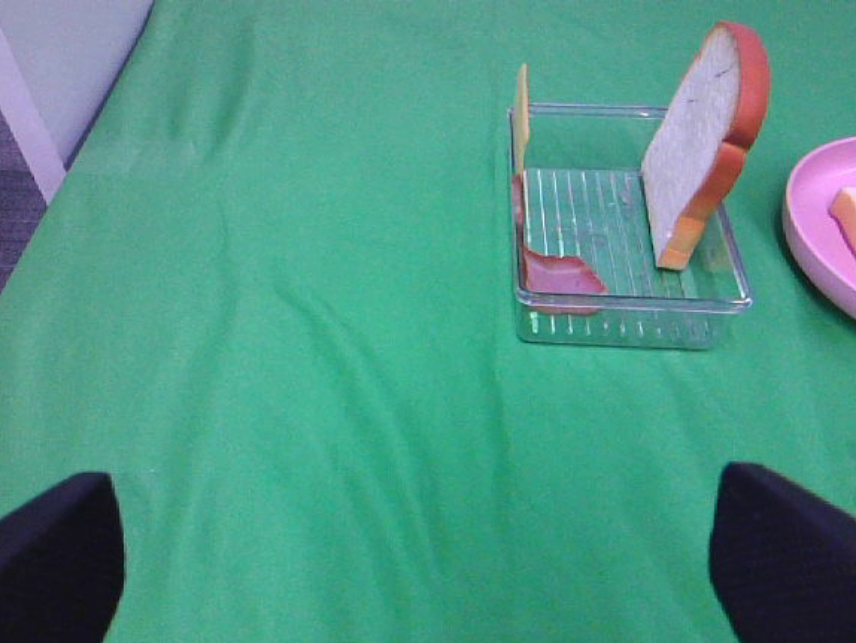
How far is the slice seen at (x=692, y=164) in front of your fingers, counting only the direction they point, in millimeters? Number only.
361
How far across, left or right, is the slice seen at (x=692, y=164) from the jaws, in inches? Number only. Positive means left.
-7
